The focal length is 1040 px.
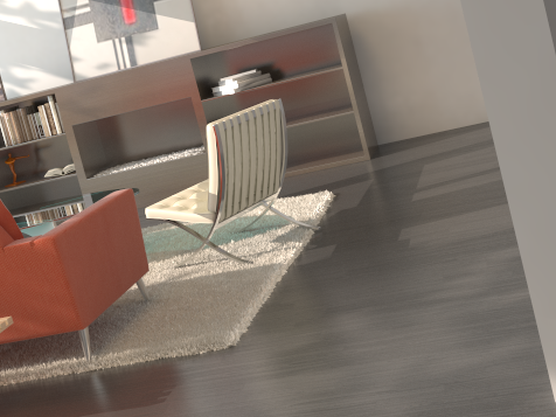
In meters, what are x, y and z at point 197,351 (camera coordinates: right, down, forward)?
(-0.34, 0.61, 4.48)

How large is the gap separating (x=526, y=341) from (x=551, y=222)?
0.78 m

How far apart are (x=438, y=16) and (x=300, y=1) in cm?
116

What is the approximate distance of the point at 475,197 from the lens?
19.8 ft

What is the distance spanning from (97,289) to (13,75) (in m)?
5.23

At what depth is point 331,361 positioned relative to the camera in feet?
13.1

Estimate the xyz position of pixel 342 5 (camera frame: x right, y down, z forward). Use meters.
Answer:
(0.55, -1.72, 8.71)

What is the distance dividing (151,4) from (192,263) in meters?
3.48

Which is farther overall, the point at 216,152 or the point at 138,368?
the point at 216,152

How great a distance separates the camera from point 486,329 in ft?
12.8

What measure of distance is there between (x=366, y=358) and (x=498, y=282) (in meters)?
0.82

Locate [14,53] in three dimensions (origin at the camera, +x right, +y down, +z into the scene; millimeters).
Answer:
(-2443, -1436, 9411)

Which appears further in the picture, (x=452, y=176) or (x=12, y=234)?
(x=452, y=176)

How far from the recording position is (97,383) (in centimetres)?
440

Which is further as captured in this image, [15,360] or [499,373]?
[15,360]

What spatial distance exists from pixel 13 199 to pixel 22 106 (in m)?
0.85

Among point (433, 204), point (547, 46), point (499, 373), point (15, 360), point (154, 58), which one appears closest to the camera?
point (547, 46)

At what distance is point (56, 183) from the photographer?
372 inches

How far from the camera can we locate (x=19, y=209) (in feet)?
22.9

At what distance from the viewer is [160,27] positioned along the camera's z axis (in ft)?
28.7

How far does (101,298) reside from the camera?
479 cm

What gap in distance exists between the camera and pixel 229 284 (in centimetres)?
530

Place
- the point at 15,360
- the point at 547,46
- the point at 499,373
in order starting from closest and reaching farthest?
the point at 547,46, the point at 499,373, the point at 15,360
